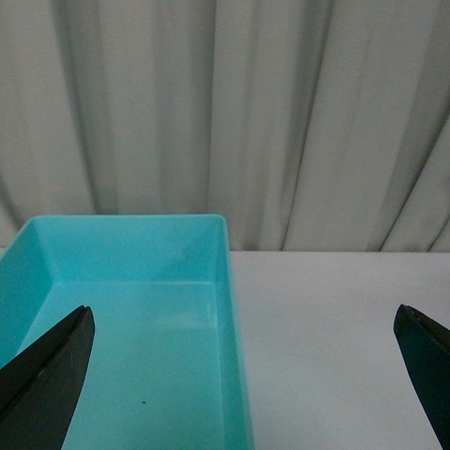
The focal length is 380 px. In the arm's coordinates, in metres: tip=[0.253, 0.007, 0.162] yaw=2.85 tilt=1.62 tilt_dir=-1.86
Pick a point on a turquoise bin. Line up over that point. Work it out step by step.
Turquoise bin: pixel (229, 281)
Spot straight below the gripper: below the image
Gap right in the image ~ 0.017 m
Gap up in the image ~ 0.214 m
Image right, in the arm's axes = (cos(yaw), sin(yaw)) = (cos(2.85), sin(2.85)) = (-0.958, 0.287)
Image up, in the arm's axes = (-sin(yaw), cos(yaw)) = (-0.287, -0.958)
Move = gap right * image right + gap up * image up = 0.017 * (-0.958, 0.287) + 0.214 * (-0.287, -0.958) = (-0.078, -0.200) m
Target = tip + move = (0.253, 0.007) + (-0.078, -0.200) = (0.175, -0.193) m
Length of the move = sqrt((-0.078)**2 + (-0.200)**2) = 0.215 m
Lined up to begin with (within 0.02 m)? 0.215 >= 0.02, so no
